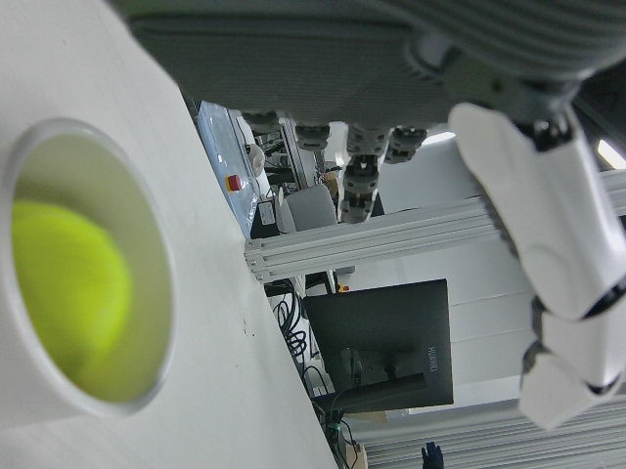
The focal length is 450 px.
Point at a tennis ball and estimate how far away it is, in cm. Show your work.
Pixel: (70, 266)
Edge pixels: (45, 203), (102, 356)
Apparent size = sqrt((102 - 45)^2 + (356 - 203)^2) = 163 px
True size: about 6.3 cm
Depth = focal length * true size / apparent size = 450 * 6.3 / 163 = 17.4 cm
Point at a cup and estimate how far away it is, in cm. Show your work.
Pixel: (64, 163)
Edge pixels: (87, 124), (87, 412)
Apparent size = 412 - 124 = 288 px
True size: about 9.7 cm
Depth = focal length * true size / apparent size = 450 * 9.7 / 288 = 15.2 cm
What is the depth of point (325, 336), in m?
1.091
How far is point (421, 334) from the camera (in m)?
1.072
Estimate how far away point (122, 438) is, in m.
0.284
